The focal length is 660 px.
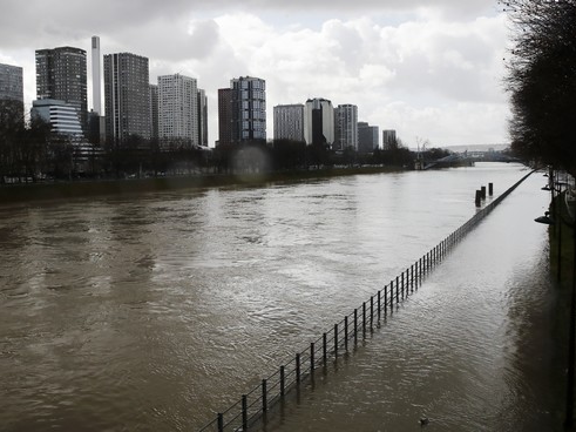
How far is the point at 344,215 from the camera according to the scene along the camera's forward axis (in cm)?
5497

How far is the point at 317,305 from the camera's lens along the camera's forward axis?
71.5ft

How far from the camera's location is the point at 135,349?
56.9 feet

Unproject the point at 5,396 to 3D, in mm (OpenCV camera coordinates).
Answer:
(-6005, 3829, 14198)

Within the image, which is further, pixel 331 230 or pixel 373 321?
pixel 331 230

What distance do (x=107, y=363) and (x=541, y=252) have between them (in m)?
23.9

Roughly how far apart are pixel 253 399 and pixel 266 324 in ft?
19.4

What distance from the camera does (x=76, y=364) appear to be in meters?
16.2

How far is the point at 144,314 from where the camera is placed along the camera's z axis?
69.3 ft

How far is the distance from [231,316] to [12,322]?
21.8ft

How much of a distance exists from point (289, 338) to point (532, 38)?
14406mm

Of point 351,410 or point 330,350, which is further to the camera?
point 330,350

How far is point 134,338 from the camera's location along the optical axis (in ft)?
59.9

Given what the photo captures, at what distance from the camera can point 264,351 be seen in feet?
55.4

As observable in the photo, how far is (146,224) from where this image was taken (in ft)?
161

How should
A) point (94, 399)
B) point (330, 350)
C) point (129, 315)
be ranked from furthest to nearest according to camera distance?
point (129, 315) → point (330, 350) → point (94, 399)

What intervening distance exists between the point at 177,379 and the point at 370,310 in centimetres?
749

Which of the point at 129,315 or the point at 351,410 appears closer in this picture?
the point at 351,410

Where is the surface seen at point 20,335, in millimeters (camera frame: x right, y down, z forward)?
(-7568, 3373, 18901)

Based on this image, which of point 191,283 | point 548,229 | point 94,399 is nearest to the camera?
point 94,399

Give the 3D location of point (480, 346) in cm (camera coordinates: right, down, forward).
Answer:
(491, 334, 1666)

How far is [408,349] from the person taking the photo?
54.5 feet

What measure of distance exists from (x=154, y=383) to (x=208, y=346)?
9.30 feet
